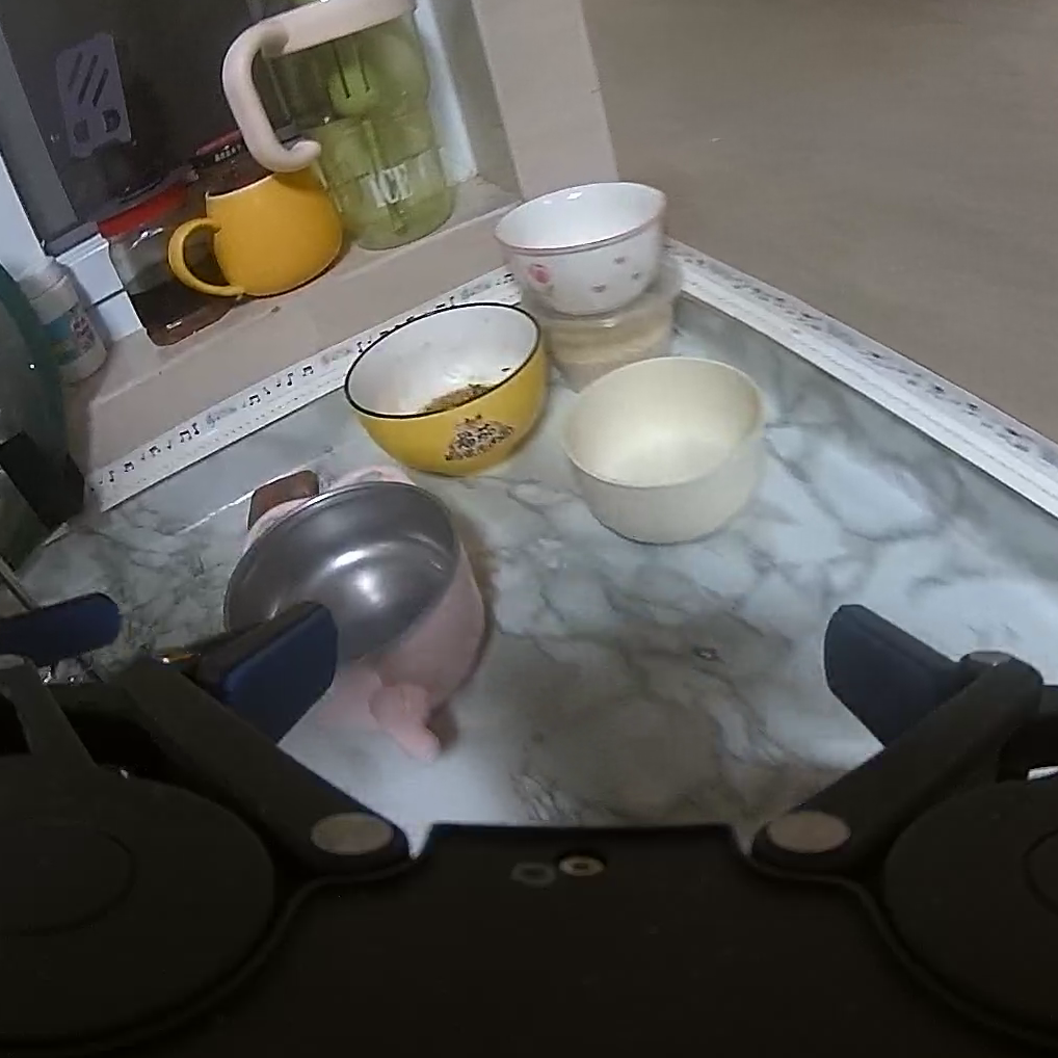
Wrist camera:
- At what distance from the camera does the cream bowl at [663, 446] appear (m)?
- About 0.481 m
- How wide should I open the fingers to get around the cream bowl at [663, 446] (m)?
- About 0.111 m
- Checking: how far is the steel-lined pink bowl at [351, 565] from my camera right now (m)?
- About 0.411 m
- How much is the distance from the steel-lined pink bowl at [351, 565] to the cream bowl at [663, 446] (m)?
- About 0.202 m
